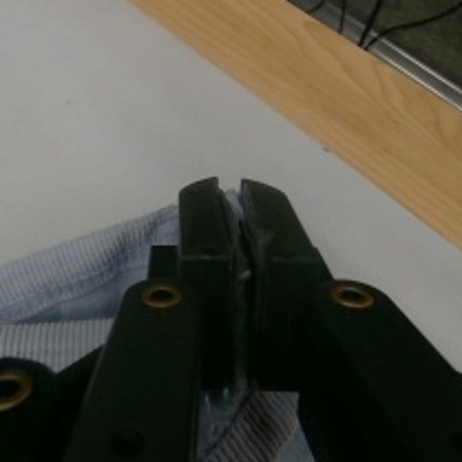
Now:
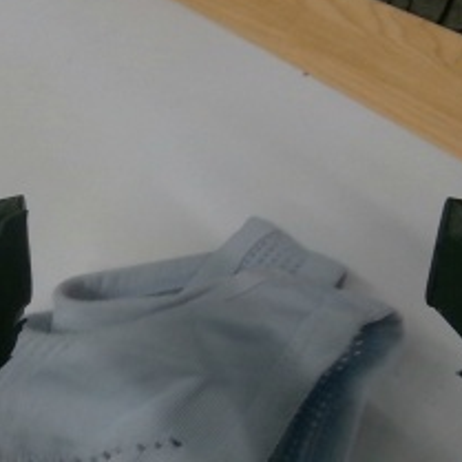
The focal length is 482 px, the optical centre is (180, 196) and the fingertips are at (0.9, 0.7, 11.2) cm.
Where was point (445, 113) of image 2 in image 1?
[444, 194]
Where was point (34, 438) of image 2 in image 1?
out of view
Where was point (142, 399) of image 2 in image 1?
out of view
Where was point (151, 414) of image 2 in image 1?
out of view
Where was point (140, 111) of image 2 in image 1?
[153, 175]
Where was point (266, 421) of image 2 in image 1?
out of view
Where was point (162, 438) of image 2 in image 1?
out of view
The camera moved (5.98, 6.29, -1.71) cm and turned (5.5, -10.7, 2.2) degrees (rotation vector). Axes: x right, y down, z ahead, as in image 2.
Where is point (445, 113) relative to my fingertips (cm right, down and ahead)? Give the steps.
In image 1: (444, 194)
Lens distortion: small
With the camera's turn undone = (444, 194) rotated by (-5.5, 10.7, -2.2) degrees = (578, 230)
Shift in x = 578 - 445 = 133 px
Pixels from centre = 578 - 180 = 398 px
Depth = (focal length · move right - pixels from centre · move ahead) / shift = (482 · 5.98 - 398 · (-1.71)) / 133 = (2882.36 - (-680.58)) / 133 = 3562.94 / 133 = 26.8 cm
Right of the camera = (x - centre x) · depth / focal length = (445 - 180) · 26.8 / 482 = 14.7 cm
Down from the camera = (y - centre y) · depth / focal length = (113 - 196) · 26.8 / 482 = -4.6 cm
From the fingertips = (right, down, depth) - fingertips = (14.7, -4.6, 26.8) - (0.9, 0.7, 11.2) = (13.8, -5.3, 15.6) cm
Would closing now pinch that exact spot? no
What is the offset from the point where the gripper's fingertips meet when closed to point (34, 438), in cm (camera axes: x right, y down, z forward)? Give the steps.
In image 1: out of view, so can't triangulate
Depth ≈ 15.9 cm
Right of the camera = (x - centre x) · depth / focal length = (34 - 180) · 15.9 / 482 = -4.8 cm
Down from the camera = (y - centre y) · depth / focal length = (438 - 196) · 15.9 / 482 = 8.0 cm
From the fingertips = (right, down, depth) - fingertips = (-4.8, 8.0, 15.9) - (0.9, 0.7, 11.2) = (-5.7, 7.3, 4.7) cm
Would closing now pinch that exact spot? no
